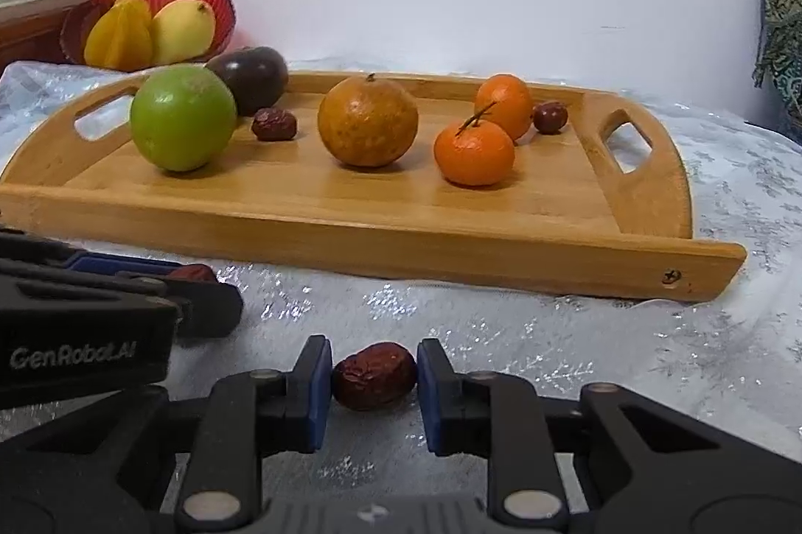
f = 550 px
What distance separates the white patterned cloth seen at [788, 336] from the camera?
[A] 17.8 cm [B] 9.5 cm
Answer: A
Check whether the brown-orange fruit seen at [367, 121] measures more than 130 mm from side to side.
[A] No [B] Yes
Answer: A
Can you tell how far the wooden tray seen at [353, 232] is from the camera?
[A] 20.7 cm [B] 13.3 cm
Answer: A
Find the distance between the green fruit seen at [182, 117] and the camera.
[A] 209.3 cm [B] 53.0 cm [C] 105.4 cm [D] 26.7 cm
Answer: D
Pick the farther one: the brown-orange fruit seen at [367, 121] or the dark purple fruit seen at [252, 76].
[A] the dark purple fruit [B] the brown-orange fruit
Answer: A
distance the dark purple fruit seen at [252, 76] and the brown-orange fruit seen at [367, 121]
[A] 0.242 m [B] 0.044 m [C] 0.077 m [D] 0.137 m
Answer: D
